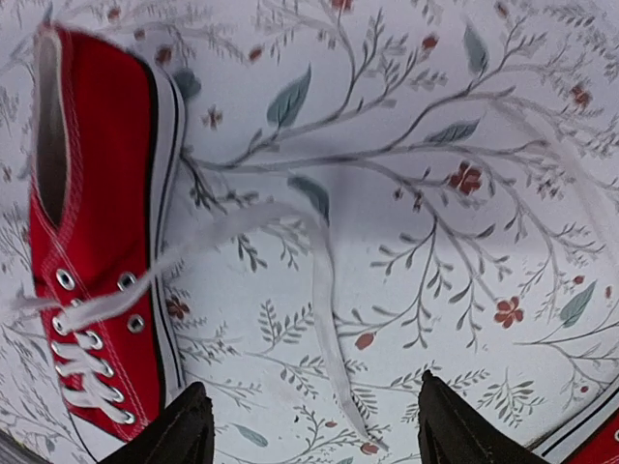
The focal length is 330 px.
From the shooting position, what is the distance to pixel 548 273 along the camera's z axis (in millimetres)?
144

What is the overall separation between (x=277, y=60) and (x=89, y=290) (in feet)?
0.438

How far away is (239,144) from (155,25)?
0.296 ft

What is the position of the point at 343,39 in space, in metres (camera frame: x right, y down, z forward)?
(0.016, -0.090, 0.138)

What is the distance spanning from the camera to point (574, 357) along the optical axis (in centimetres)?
14.9

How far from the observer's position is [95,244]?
0.110m

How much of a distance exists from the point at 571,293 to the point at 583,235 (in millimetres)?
34

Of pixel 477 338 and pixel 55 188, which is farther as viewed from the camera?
pixel 477 338

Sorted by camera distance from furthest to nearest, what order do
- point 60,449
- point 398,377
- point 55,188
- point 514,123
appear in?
point 60,449 > point 398,377 > point 514,123 > point 55,188

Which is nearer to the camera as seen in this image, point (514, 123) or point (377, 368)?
point (514, 123)

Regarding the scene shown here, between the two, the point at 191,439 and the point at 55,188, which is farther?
the point at 55,188

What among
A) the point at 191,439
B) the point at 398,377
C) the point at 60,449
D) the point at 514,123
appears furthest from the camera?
the point at 60,449

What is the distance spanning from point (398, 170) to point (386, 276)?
0.165 ft

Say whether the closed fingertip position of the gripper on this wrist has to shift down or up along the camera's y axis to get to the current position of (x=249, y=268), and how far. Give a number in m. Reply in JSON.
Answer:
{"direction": "up", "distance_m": 0.033}

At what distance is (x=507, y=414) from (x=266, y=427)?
0.496 feet

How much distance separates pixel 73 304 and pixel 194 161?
9.0 centimetres

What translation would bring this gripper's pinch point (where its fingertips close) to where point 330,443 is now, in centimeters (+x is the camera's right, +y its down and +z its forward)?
(1.0, 7.8, 7.9)

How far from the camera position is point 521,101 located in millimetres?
133

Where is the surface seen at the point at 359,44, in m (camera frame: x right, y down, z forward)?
(0.023, -0.087, 0.138)

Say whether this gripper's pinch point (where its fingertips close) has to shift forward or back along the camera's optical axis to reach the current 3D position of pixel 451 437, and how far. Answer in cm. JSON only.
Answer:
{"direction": "back", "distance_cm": 3.4}

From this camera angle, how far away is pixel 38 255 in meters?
0.116

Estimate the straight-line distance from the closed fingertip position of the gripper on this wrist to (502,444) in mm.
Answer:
57

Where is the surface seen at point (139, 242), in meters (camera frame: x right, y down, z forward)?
(-0.073, 0.005, 0.128)

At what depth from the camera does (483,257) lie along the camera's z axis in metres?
0.147

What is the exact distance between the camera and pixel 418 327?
156mm

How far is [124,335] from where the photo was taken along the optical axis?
124 mm

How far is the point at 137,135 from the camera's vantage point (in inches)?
4.64
